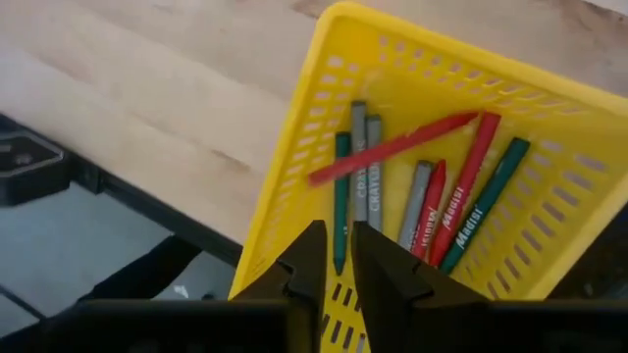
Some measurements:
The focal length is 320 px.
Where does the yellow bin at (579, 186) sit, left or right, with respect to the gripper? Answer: right
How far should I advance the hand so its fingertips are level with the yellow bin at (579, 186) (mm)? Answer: ~9 mm
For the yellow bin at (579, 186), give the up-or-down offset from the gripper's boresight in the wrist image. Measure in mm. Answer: up 13 mm
